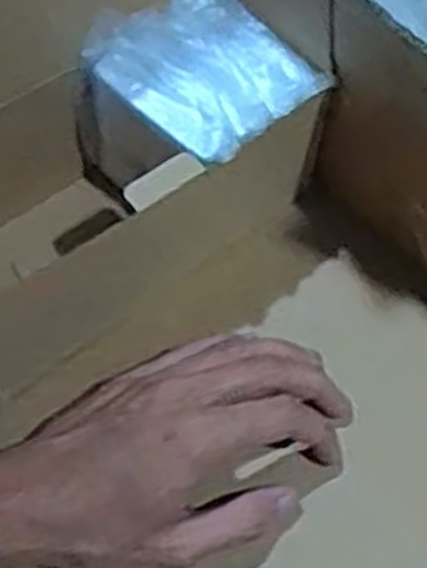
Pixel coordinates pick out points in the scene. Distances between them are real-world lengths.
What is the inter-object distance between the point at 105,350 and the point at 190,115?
0.427 ft

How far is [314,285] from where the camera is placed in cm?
52.0

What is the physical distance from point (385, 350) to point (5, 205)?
0.722ft

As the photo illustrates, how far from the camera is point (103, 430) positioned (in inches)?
17.05

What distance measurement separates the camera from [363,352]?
1.643 ft

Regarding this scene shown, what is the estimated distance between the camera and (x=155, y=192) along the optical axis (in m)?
0.43

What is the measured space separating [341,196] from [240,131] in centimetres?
10.0

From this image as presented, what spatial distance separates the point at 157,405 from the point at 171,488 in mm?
37

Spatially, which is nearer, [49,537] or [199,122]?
[49,537]

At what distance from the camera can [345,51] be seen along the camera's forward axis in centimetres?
45.6

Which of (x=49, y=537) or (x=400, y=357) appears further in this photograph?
(x=400, y=357)

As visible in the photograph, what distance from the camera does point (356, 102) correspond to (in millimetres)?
477

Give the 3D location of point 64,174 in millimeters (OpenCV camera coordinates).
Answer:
(-83, -62, 529)

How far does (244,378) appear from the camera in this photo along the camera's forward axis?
44.6cm

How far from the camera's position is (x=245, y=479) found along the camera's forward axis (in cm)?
47.1

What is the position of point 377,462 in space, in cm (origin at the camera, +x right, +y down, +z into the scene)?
(8.0, 8.6, 47.2)

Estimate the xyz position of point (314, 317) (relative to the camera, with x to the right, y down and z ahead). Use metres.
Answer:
(0.054, 0.017, 0.511)

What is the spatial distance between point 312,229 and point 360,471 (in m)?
0.14

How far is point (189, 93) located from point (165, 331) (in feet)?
0.42

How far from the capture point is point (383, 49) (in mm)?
436
